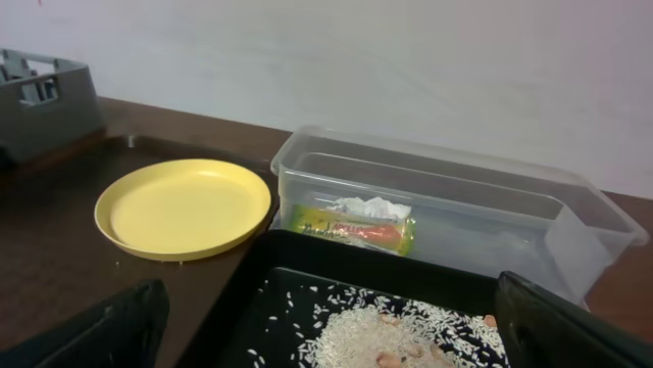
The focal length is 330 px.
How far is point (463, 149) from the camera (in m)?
0.580
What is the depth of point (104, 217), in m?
0.345
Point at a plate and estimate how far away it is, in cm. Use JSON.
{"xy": [185, 208], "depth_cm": 38.9}
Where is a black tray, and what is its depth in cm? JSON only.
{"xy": [293, 260], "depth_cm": 32.2}
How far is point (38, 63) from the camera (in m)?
0.589
